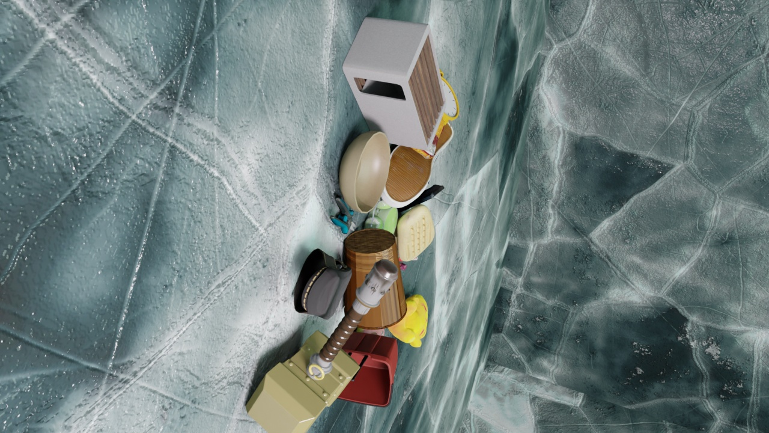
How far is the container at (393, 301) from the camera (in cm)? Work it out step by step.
Opposite edges: (373, 229), (375, 330)
True size across the line of sight ≈ 20.4 cm
Apparent size = √((375 - 373)² + (330 - 229)²) = 101 px
Focal length ≈ 550 px
Depth = focal length × true size / apparent size = 550 × 20.4 / 101 = 111.1 cm
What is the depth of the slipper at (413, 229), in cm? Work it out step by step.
Opposite edges: (416, 205), (416, 259)
True size across the line of sight ≈ 13.0 cm
Apparent size = 259 - 205 = 54 px
Depth = focal length × true size / apparent size = 550 × 13.0 / 54 = 132.4 cm
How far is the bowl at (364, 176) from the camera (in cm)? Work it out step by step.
Opposite edges: (370, 130), (358, 212)
True size across the line of sight ≈ 15.2 cm
Apparent size = √((370 - 358)² + (212 - 130)²) = 83 px
Depth = focal length × true size / apparent size = 550 × 15.2 / 83 = 100.7 cm
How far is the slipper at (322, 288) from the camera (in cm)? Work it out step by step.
Opposite edges: (323, 251), (299, 312)
True size across the line of sight ≈ 11.4 cm
Apparent size = √((323 - 299)² + (312 - 251)²) = 66 px
Depth = focal length × true size / apparent size = 550 × 11.4 / 66 = 95.0 cm
